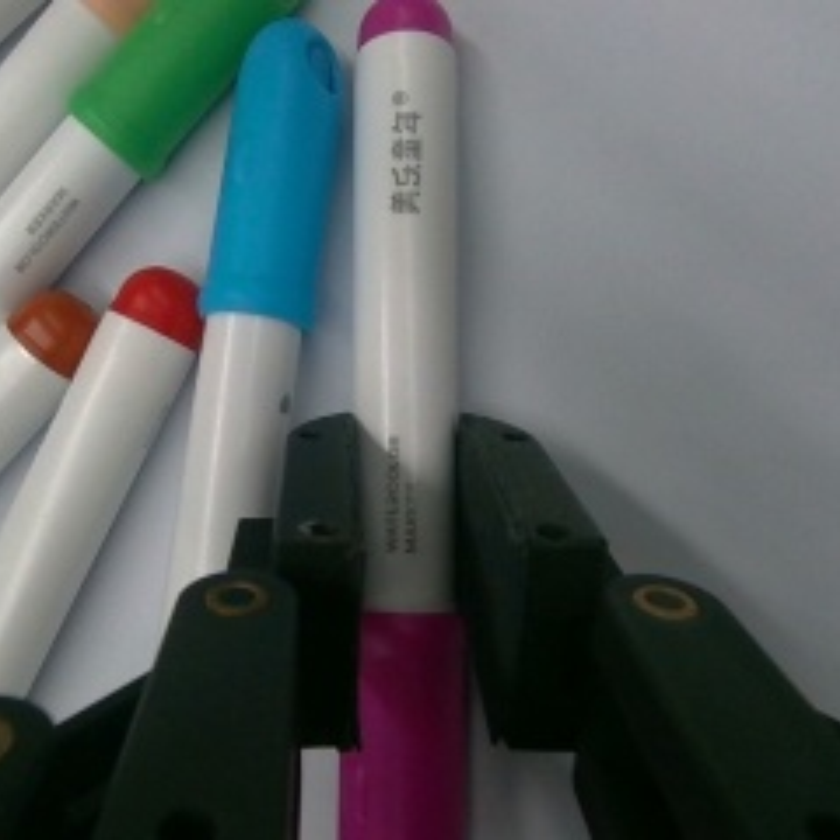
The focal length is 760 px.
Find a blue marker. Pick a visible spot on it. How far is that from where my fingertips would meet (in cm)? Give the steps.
Where the fingertips would meet: at (388, 464), depth ≈ 11.2 cm
Blue marker: at (260, 281), depth ≈ 11.0 cm
Ahead = object depth − fingertip depth = 11.0 − 11.2 = -0.2 cm
Right of the fingertips ≈ -1.9 cm
Down from the fingertips ≈ -2.6 cm
Straight-line distance = √(ahead² + right² + down²) = √((-0.2)² + (-1.9)² + (-2.6)²) = 3.2 cm
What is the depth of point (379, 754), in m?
0.085
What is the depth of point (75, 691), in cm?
12.2
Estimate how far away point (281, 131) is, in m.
0.113
